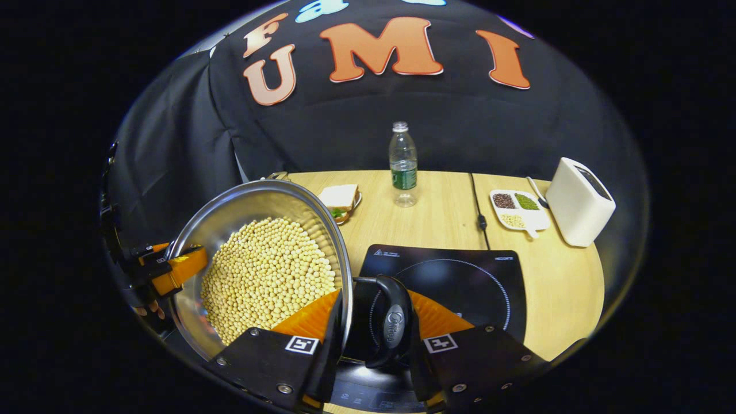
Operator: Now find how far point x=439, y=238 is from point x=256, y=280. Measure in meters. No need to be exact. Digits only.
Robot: 0.34
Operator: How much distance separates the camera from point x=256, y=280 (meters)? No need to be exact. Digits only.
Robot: 0.18
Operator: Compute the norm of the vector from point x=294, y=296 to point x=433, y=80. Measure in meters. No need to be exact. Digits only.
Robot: 0.65
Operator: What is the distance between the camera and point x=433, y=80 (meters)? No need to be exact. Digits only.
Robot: 0.39
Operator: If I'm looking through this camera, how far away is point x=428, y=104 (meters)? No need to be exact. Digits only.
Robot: 0.46
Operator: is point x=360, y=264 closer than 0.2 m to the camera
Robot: No.
